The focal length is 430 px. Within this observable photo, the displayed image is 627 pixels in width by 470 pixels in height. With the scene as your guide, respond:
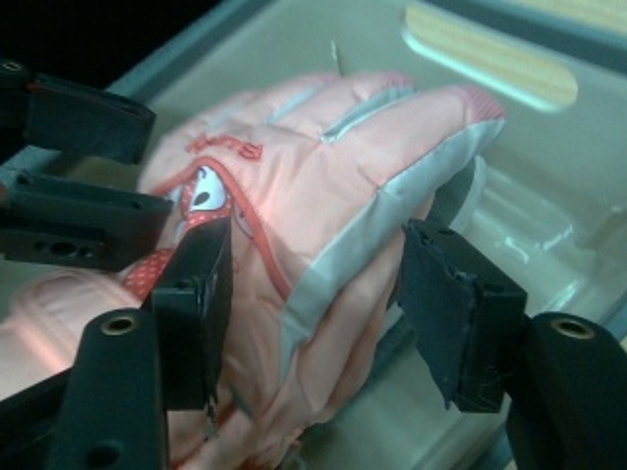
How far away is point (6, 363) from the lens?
0.087 meters

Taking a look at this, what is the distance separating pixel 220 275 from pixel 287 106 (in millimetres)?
79

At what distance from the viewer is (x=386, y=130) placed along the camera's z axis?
117 mm

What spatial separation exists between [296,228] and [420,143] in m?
0.042

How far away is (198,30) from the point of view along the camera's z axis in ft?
0.640

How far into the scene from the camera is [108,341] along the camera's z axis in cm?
5.9

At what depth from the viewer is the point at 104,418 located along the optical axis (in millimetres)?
47

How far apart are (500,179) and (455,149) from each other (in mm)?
112

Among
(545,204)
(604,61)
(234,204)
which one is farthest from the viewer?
(545,204)

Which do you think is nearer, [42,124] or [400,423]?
[42,124]

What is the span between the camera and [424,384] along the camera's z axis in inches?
7.35

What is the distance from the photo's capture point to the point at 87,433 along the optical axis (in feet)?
0.147

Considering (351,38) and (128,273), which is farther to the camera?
(351,38)

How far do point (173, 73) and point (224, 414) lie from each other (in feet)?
0.525

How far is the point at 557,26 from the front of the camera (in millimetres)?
151

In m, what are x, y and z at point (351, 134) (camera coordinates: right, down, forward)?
(0.010, -0.027, 0.116)

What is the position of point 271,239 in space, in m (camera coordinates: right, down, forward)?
(-0.010, 0.001, 0.097)
